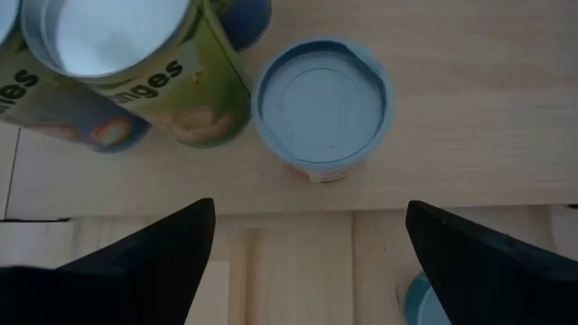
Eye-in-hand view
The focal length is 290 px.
Seen from the wrist camera, if the arm fetches the small green-sided can @ <49, 104> and brings it back to the gripper's starting point, is the trip back a move to the left?
No
Which way should a virtual pan shift the view, right or left, so that the small green-sided can @ <49, 104> drifts toward the centre?
Left
